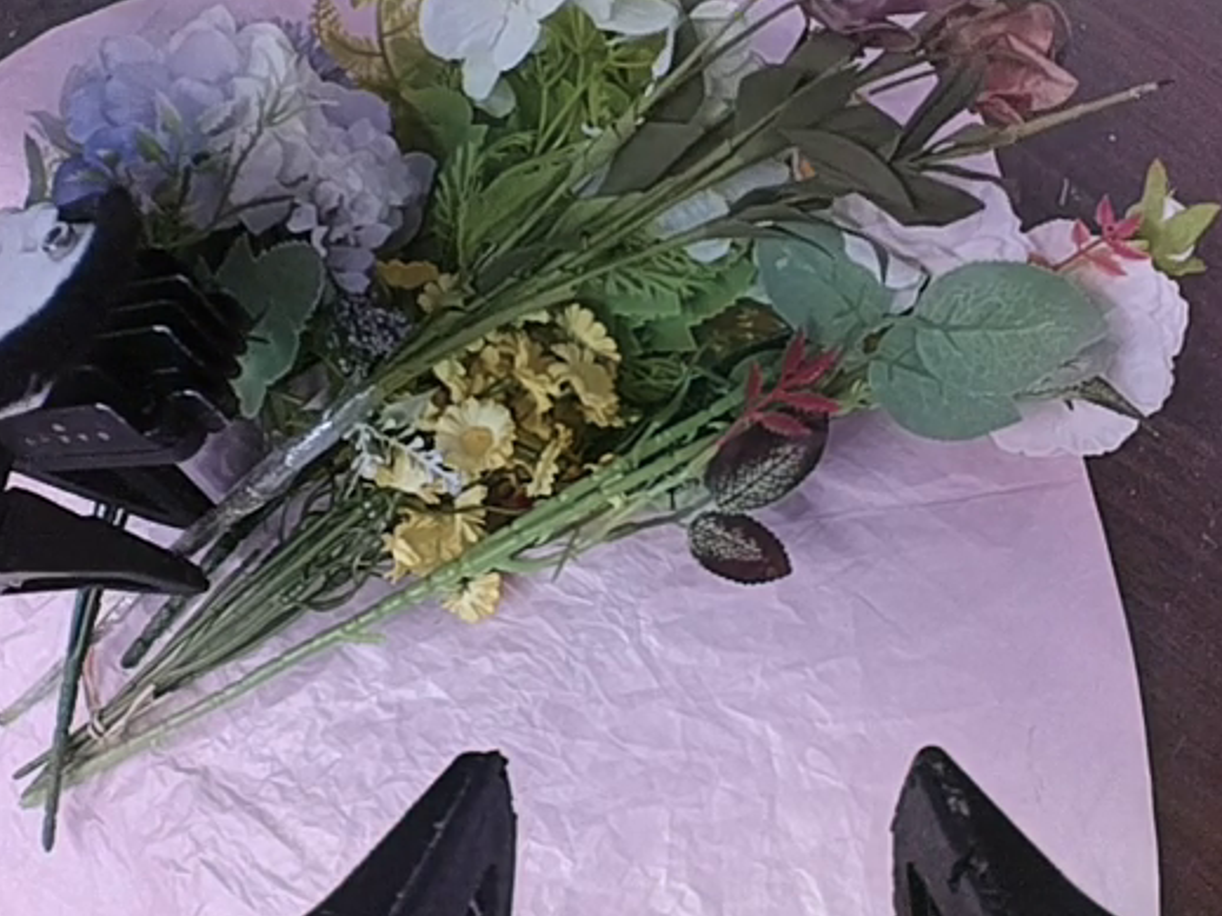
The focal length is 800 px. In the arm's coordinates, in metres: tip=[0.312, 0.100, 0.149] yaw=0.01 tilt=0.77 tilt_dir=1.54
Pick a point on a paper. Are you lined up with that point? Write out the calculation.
Paper: at (707, 735)
Spot straight below the gripper: (686, 714)
Offset right in the picture ≈ 0.007 m
Offset up in the picture ≈ -0.006 m
Picture right, in the arm's axes = (cos(yaw), sin(yaw)) = (cos(0.01), sin(0.01)) = (1.000, 0.010)
Picture up, in the arm's axes = (-sin(yaw), cos(yaw)) = (-0.010, 1.000)
Move = offset right * picture right + offset up * picture up = 0.007 * (1.000, 0.010) + (-0.006) * (-0.010, 1.000) = (0.007, -0.006) m
New position = tip + move = (0.312, 0.100) + (0.007, -0.006) = (0.319, 0.094) m
Distance to move = sqrt(0.007^2 + (-0.006)^2) = 0.009 m
Lined up (within 0.02 m)? 0.009 < 0.02, so yes
